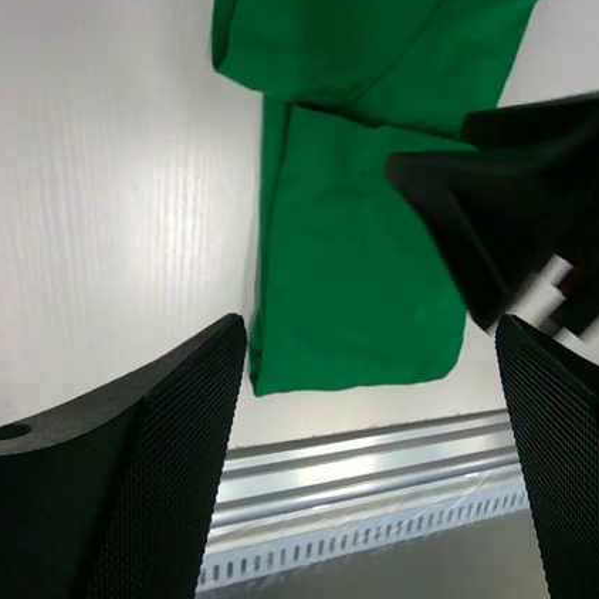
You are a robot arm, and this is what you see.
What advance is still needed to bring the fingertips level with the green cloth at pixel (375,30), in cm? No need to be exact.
Roughly 23 cm.

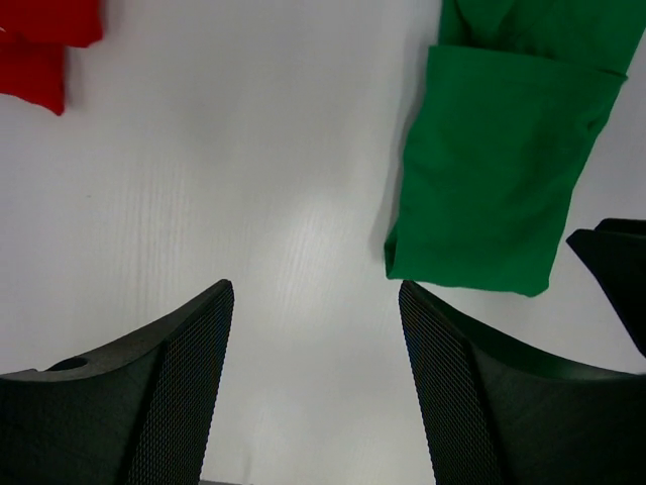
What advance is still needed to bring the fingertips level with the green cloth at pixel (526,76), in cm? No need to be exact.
Roughly 22 cm.

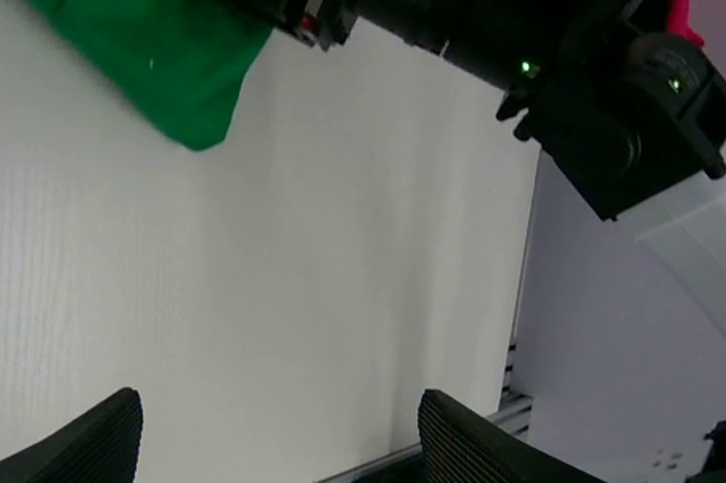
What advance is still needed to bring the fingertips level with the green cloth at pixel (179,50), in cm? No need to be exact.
Roughly 26 cm.

